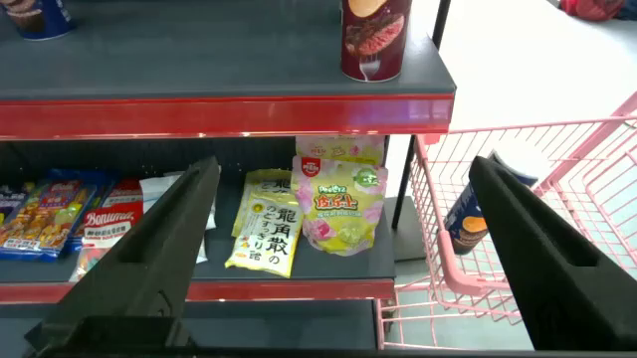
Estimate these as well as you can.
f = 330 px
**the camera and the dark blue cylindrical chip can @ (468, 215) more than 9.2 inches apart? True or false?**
True.

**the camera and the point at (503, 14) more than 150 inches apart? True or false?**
False.

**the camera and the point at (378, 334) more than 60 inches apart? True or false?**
False.

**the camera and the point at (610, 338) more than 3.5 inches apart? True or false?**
False.

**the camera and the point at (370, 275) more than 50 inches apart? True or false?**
False.

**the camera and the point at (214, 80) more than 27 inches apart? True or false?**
False.

